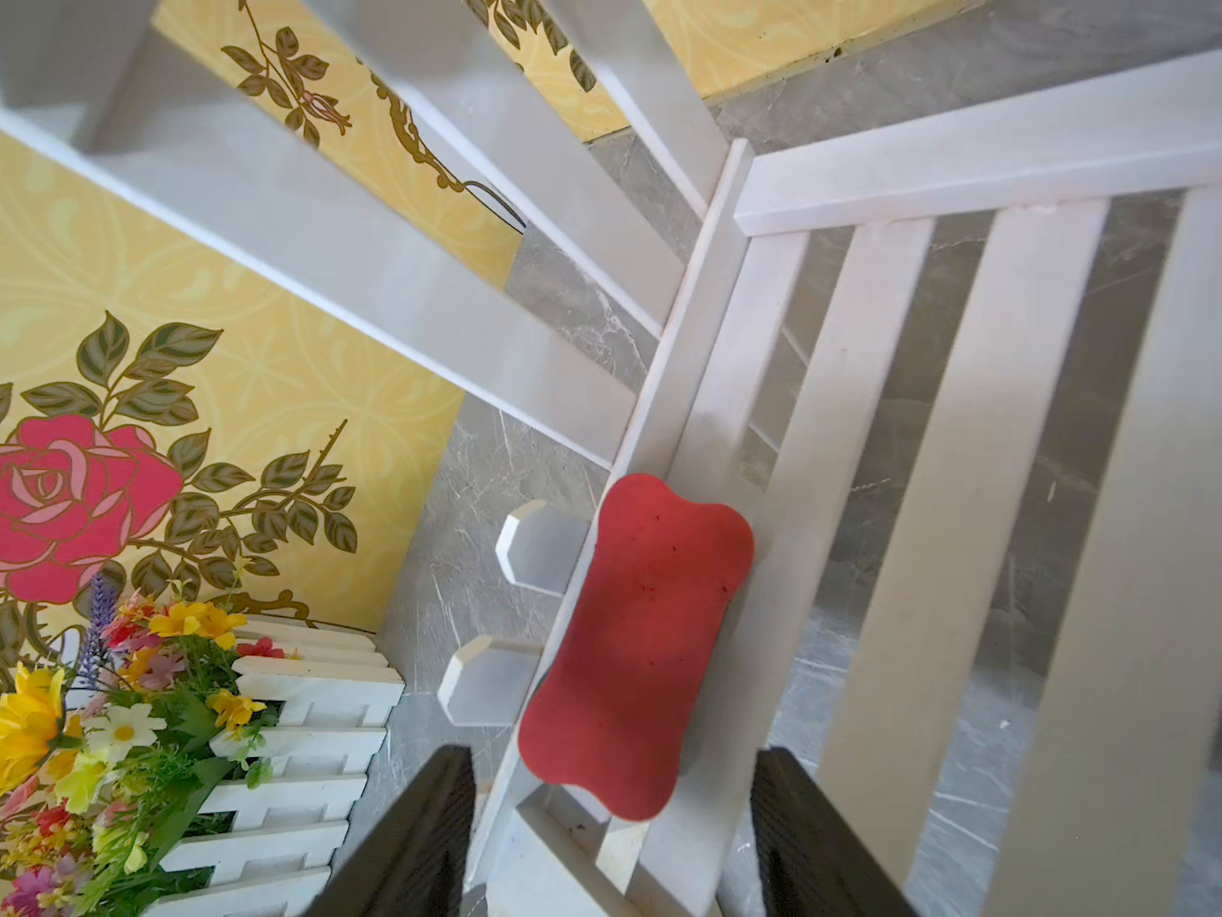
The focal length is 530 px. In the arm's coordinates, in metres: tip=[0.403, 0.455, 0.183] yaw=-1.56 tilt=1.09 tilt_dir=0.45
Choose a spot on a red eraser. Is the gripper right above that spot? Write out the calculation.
Red eraser: pixel (609, 710)
Where the gripper would land: (719, 773)
Gap right in the picture ~ -0.016 m
Gap up in the picture ~ 0.012 m
Picture right, in the arm's axes = (cos(yaw), sin(yaw)) = (cos(-1.56), sin(-1.56)) = (0.011, -1.000)
Picture up, in the arm's axes = (-sin(yaw), cos(yaw)) = (1.000, 0.011)
Move = gap right * picture right + gap up * picture up = -0.016 * (0.011, -1.000) + 0.012 * (1.000, 0.011) = (0.012, 0.016) m
New position = tip + move = (0.403, 0.455) + (0.012, 0.016) = (0.415, 0.471) m
Length of the move = sqrt(0.012**2 + 0.016**2) = 0.02000 m
Lined up (within 0.02 m)? 0.02000 >= 0.02, so no
